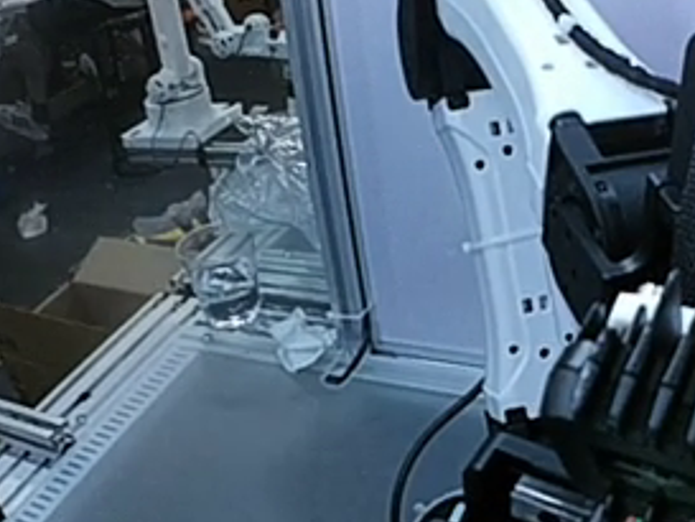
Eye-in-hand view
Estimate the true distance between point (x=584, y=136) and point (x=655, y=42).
33.8 centimeters
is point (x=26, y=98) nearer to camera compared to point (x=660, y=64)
no
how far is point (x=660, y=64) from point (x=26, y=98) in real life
353.3 centimeters
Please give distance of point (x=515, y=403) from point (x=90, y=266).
152.1 centimeters
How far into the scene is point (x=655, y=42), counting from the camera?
57.5 centimeters
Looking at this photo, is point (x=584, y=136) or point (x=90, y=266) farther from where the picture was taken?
point (x=90, y=266)
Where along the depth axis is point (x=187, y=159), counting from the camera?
134.1 centimeters
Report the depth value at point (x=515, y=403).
48.8 centimeters
